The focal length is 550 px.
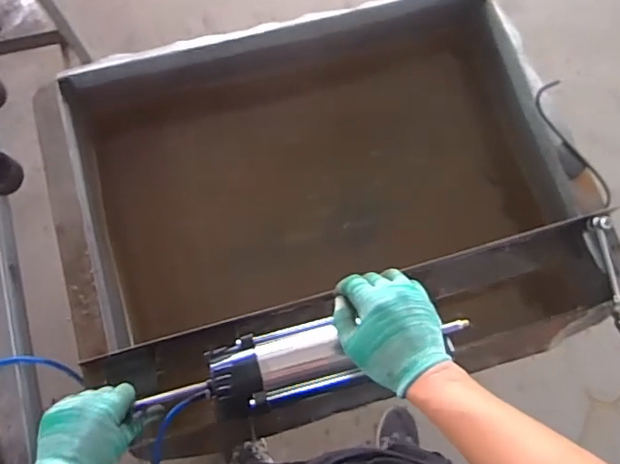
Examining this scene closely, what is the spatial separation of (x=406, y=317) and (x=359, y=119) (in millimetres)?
581

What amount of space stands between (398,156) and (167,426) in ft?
2.135

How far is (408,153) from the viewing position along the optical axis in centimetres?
107.0

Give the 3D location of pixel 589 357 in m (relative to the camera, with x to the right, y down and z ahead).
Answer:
(0.733, 0.330, 1.425)

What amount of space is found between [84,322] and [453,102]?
0.754 metres

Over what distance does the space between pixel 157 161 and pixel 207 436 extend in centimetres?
55.8

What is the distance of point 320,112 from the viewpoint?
1.061 meters

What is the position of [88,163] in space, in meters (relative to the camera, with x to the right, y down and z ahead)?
(-0.353, -0.108, 0.877)

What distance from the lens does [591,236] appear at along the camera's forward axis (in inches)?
29.84

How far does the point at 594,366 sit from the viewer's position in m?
1.415

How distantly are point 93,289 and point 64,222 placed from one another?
0.339 feet

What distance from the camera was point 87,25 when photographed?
68.39 inches

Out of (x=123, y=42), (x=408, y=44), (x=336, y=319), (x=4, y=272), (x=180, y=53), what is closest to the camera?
(x=336, y=319)

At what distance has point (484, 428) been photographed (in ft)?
1.590

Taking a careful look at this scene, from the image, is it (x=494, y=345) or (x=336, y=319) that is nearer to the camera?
(x=336, y=319)

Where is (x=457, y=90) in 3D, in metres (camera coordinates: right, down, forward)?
(0.279, -0.266, 1.043)

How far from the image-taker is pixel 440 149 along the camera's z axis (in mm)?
1078

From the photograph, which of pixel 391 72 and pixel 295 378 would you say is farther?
pixel 391 72

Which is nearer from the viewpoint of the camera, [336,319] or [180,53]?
[336,319]

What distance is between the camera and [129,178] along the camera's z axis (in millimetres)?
1043

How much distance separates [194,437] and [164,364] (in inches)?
4.00

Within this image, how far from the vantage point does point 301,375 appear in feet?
2.127

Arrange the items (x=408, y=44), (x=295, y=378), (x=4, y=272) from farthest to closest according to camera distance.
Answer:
(x=408, y=44) > (x=4, y=272) > (x=295, y=378)
